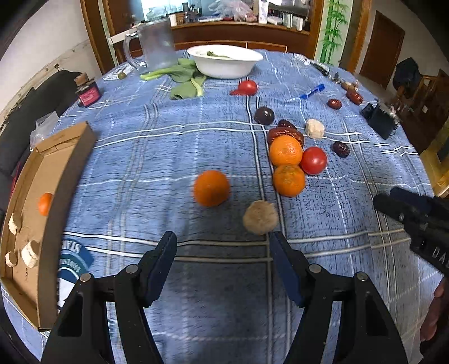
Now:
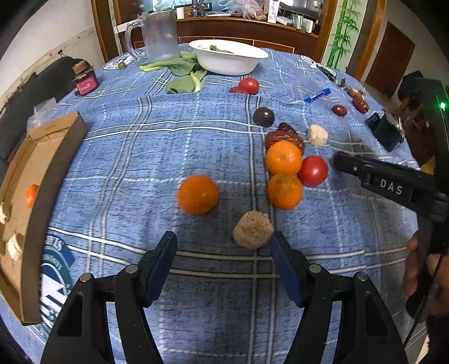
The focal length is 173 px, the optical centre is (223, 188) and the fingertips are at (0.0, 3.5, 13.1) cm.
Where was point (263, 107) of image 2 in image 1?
[263, 107]
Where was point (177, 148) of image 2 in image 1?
[187, 149]
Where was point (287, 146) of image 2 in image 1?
[288, 140]
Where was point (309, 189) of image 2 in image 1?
[311, 177]
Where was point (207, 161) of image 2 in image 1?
[216, 159]
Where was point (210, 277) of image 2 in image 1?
[227, 263]
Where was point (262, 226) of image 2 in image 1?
[268, 214]
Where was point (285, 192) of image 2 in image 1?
[289, 181]
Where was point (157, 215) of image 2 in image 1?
[174, 210]
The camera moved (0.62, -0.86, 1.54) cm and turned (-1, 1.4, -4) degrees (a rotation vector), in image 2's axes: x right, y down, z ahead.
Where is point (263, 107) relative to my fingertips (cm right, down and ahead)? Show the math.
Match in image 1: (263, 107)
Lens distortion: too large to triangulate
Depth by eye: about 19.3 cm
Right of the camera: about 4.9 cm
Down from the camera: about -9.9 cm
From the fingertips = (right, down, depth) - fingertips = (4.9, -9.9, 19.3) - (0.0, 3.5, 13.1) = (4.9, -13.4, 6.2) cm
Between the fingers? no
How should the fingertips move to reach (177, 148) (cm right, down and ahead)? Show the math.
Match in image 1: (187, 149)
Lens distortion: small
With the camera's turn undone = (187, 149) rotated by (1, -1.4, 4) degrees = (185, 143)
Disparity in x = 185 - 177 = 8 px, too small to triangulate
Depth by eye: about 17.9 cm
Right of the camera: about -5.0 cm
Down from the camera: about -4.3 cm
From the fingertips = (right, down, depth) - fingertips = (-5.0, -4.3, 17.9) - (0.0, 3.5, 13.1) = (-5.0, -7.8, 4.8) cm
Between the fingers? no
